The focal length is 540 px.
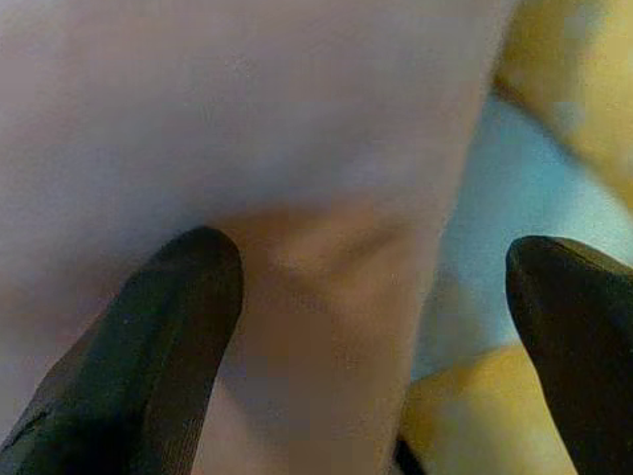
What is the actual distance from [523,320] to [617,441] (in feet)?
0.104

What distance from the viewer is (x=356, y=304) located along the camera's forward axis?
0.113m

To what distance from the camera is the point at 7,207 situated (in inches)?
3.40

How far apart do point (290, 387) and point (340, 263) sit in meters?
0.028

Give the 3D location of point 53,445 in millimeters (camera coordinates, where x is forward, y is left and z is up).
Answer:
(60, 28, -22)

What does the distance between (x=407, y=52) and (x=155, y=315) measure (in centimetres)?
6.4

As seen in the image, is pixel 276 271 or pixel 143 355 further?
pixel 276 271

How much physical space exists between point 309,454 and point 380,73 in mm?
79

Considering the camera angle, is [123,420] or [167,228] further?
[167,228]

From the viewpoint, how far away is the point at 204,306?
8.2 cm

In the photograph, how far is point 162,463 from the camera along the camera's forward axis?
68 mm

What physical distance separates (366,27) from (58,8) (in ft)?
0.162

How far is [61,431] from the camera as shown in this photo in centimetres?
6.1

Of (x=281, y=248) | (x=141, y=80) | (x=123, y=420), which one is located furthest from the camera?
(x=281, y=248)

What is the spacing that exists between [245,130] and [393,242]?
0.126ft

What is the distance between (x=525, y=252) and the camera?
0.100 meters

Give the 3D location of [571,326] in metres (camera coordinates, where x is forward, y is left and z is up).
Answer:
(0.081, -0.038, -0.013)

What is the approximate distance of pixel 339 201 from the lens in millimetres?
105

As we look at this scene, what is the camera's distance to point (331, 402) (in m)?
0.117

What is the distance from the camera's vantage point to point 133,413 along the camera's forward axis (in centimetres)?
6.2

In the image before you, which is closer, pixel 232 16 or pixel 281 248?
pixel 232 16

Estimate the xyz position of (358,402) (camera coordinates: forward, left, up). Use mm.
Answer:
(119, -9, -36)

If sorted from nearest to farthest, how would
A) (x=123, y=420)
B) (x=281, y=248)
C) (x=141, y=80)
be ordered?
(x=123, y=420) < (x=141, y=80) < (x=281, y=248)
